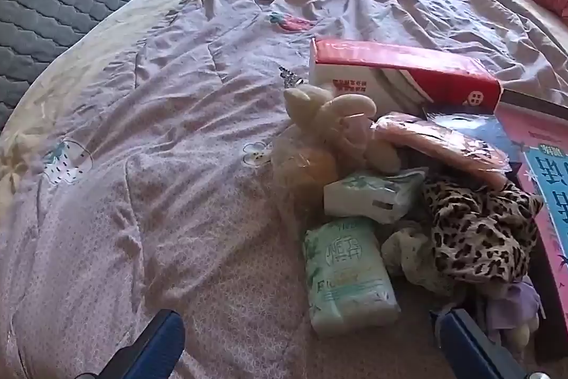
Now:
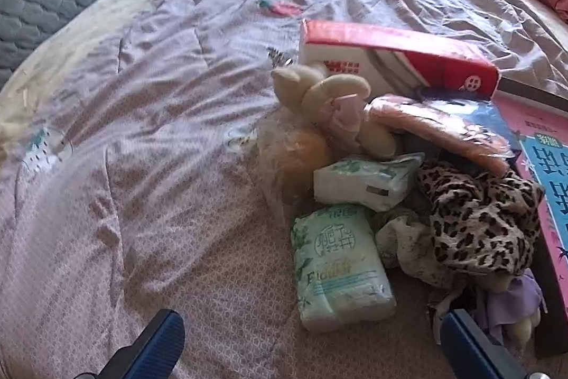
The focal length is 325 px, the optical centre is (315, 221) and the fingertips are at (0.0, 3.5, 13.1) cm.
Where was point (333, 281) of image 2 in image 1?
[341, 288]
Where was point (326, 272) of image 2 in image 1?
[335, 280]
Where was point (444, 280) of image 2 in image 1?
[445, 288]
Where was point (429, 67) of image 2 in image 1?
[433, 84]
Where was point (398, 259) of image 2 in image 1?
[402, 268]
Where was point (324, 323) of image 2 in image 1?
[333, 328]
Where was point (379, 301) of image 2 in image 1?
[384, 307]
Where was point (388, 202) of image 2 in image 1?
[392, 215]
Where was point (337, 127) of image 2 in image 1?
[346, 144]
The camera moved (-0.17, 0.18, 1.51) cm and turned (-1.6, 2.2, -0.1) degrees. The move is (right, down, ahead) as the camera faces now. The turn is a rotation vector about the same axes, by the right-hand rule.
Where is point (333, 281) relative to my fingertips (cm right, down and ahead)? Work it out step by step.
Same point in image 1: (341, 288)
Lens distortion: small
With the camera's turn undone = (341, 288) rotated by (1.6, -2.2, 0.1) degrees = (328, 278)
Parallax in x = 328 - 333 = -5 px, too small to triangulate
Depth by eye: about 17.7 cm
Right of the camera = (x - centre x) * depth / focal length = (333 - 315) * 17.7 / 325 = 1.0 cm
Down from the camera = (y - centre y) * depth / focal length = (281 - 221) * 17.7 / 325 = 3.3 cm
Offset = (right, down, depth) - fingertips = (1.0, 3.3, 17.7) - (0.0, 3.5, 13.1) = (1.0, -0.2, 4.6) cm
Would the fingertips close on that exact spot? no
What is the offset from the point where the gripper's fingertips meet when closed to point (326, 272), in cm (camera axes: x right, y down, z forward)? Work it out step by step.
Same point in image 1: (335, 280)
Lens distortion: small
With the camera's turn undone = (335, 280) rotated by (1.6, -2.2, 0.1) degrees = (322, 271)
Parallax in x = 322 - 326 = -4 px, too small to triangulate
Depth by eye: about 18.1 cm
Right of the camera = (x - centre x) * depth / focal length = (326 - 315) * 18.1 / 325 = 0.6 cm
Down from the camera = (y - centre y) * depth / focal length = (272 - 221) * 18.1 / 325 = 2.8 cm
Offset = (right, down, depth) - fingertips = (0.6, 2.8, 18.1) - (0.0, 3.5, 13.1) = (0.6, -0.7, 5.0) cm
Would the fingertips close on that exact spot? no
